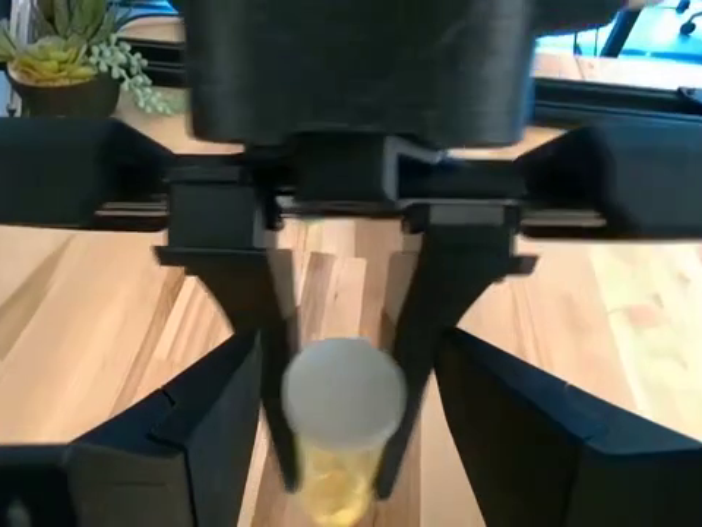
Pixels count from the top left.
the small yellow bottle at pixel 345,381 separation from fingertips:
9mm
